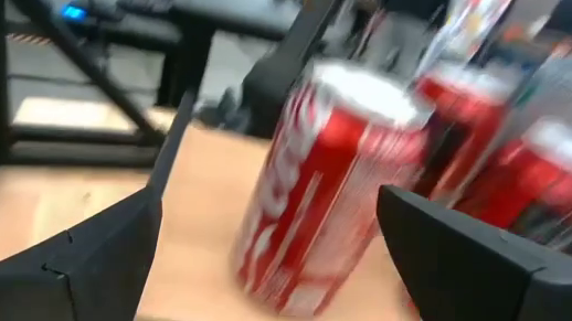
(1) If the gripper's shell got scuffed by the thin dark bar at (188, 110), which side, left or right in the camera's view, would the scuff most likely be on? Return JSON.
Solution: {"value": "left"}
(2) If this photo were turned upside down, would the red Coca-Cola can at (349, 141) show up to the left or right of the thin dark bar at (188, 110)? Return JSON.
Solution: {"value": "left"}
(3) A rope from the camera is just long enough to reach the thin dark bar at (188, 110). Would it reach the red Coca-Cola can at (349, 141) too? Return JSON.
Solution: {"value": "yes"}
